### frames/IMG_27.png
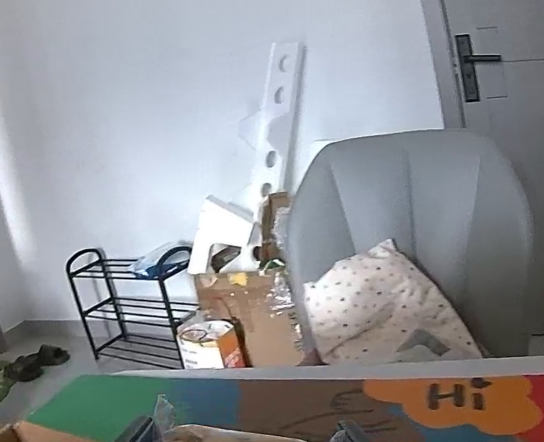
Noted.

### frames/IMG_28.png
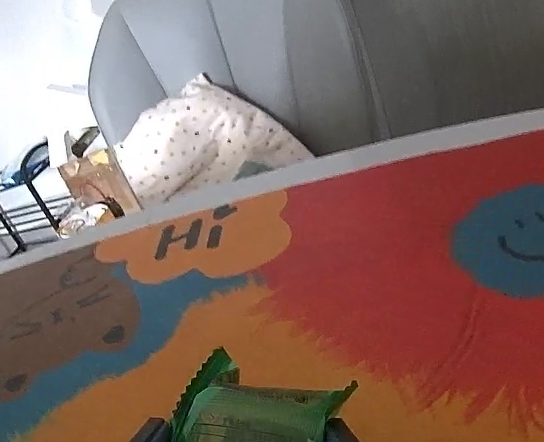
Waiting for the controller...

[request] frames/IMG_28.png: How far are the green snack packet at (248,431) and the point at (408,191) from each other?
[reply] Approx. 22 centimeters
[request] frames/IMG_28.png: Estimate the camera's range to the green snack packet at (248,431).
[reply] Approx. 12 centimeters
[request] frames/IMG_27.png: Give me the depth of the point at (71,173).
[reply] Approx. 239 centimeters
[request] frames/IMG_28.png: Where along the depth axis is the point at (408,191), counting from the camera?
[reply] Approx. 31 centimeters
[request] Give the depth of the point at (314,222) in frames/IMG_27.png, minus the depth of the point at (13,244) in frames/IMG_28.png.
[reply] -134 centimeters
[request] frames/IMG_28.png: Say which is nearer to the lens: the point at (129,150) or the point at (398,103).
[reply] The point at (129,150)
